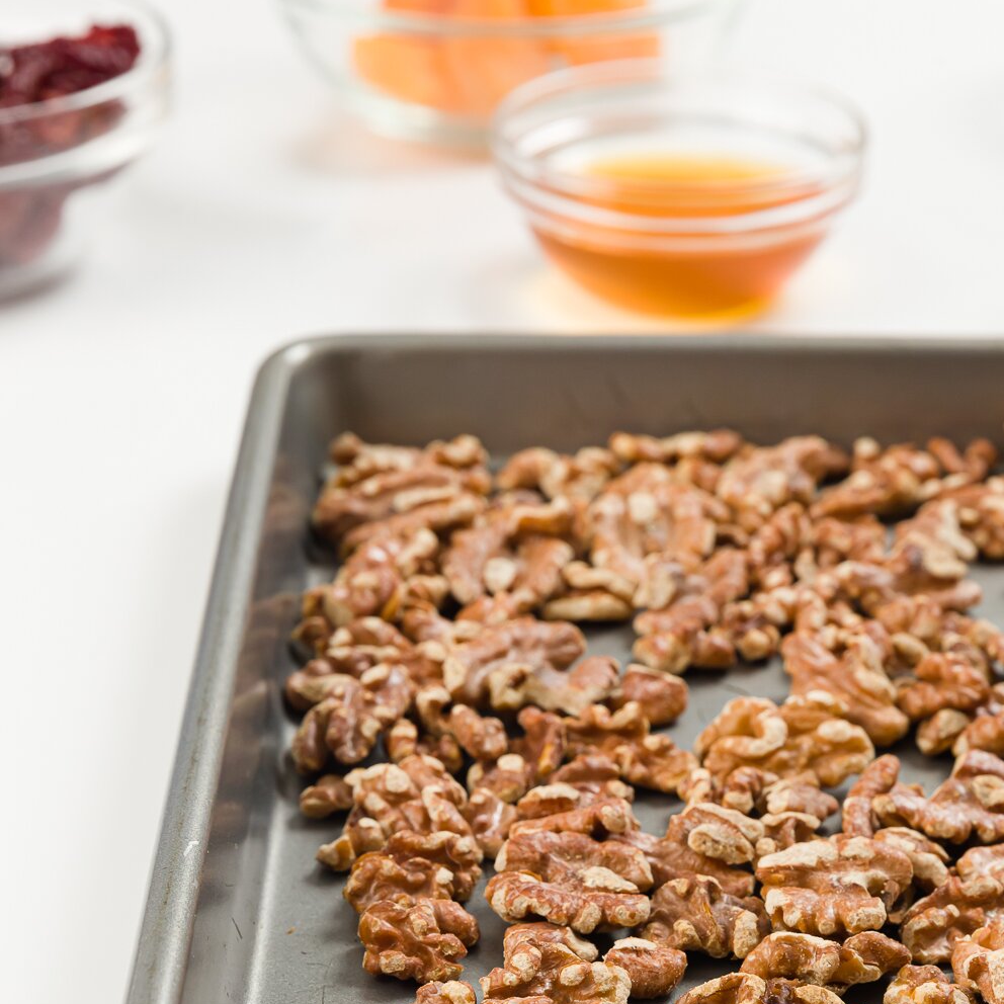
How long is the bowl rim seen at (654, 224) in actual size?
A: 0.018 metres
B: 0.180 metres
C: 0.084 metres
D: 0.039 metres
C
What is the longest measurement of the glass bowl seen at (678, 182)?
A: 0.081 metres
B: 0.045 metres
A
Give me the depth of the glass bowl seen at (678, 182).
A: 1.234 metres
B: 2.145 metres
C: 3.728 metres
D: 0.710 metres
D
